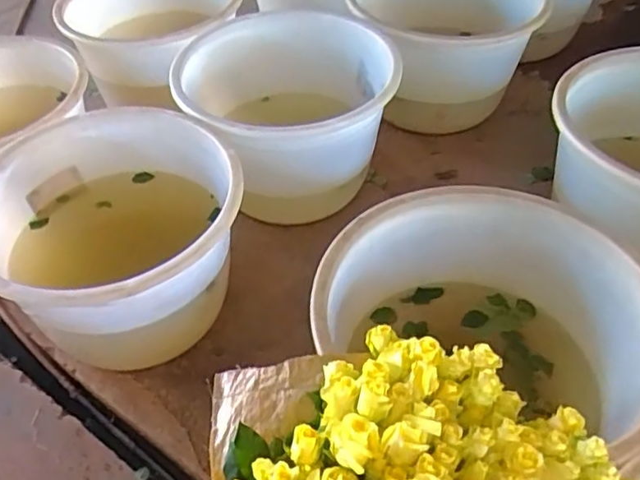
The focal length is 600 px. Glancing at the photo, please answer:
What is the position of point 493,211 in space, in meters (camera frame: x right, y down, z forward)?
(0.318, -0.052, 1.138)

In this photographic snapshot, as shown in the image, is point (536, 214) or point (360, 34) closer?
point (536, 214)

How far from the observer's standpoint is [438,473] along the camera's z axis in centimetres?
57.1

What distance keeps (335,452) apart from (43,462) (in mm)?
856

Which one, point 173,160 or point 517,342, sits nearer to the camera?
point 517,342

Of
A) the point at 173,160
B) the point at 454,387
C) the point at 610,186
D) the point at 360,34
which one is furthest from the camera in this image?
the point at 360,34

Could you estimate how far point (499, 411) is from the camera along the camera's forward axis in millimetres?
696

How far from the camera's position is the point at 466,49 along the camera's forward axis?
4.982ft

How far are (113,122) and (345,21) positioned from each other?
68.5 cm

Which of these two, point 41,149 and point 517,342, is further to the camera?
point 41,149

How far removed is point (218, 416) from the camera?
2.395 ft

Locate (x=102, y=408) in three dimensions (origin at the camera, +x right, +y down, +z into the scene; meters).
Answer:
(-0.480, 0.372, 1.305)

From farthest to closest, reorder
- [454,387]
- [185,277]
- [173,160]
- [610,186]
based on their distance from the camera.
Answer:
[173,160] → [610,186] → [185,277] → [454,387]

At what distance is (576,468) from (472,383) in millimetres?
130

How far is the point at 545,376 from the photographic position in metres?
1.144

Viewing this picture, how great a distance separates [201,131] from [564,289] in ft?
2.649

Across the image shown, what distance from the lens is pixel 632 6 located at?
7.242ft

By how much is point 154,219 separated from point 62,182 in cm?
22.9

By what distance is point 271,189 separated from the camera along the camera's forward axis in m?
1.595

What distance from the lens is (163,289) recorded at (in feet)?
3.521

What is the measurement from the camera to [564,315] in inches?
45.31

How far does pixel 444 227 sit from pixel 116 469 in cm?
80.5

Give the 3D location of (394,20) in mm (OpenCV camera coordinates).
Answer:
(253, -749, 2083)
